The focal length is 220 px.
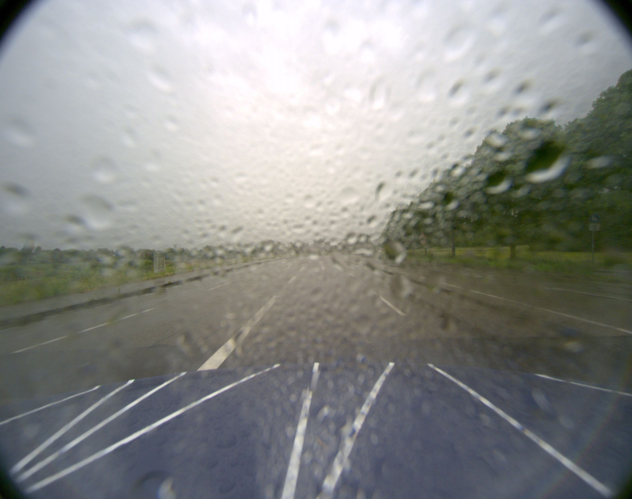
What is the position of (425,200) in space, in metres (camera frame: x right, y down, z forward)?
(14.80, -7.10, 30.44)

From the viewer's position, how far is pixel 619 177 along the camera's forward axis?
400 inches

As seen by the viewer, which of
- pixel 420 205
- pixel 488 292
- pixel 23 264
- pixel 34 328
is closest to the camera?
pixel 34 328

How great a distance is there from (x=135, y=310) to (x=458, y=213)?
86.0 feet

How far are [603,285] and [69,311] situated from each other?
65.7 feet

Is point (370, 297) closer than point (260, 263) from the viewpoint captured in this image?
Yes

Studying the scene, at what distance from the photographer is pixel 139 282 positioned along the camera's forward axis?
1254 cm

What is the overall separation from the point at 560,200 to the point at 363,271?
16.9 metres

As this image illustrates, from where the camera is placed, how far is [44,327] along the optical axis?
600 cm

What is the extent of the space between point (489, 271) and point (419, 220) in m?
16.4

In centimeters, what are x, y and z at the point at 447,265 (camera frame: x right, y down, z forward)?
(1198, 124, 2046)

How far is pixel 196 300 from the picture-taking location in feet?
27.4

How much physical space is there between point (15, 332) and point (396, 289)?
1143 centimetres

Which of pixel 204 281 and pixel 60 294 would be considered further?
pixel 204 281

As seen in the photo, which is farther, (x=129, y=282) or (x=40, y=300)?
(x=129, y=282)

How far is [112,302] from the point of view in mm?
8628

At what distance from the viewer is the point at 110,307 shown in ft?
26.7

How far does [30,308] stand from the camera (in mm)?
7537

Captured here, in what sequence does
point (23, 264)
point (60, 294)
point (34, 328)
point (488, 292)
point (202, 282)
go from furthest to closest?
point (23, 264), point (202, 282), point (60, 294), point (488, 292), point (34, 328)

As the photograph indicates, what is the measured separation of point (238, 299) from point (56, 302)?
695 cm

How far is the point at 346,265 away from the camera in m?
22.0

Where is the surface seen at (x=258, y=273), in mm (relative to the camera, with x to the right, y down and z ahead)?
(-4525, 1675, 16943)

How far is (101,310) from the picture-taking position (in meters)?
7.74
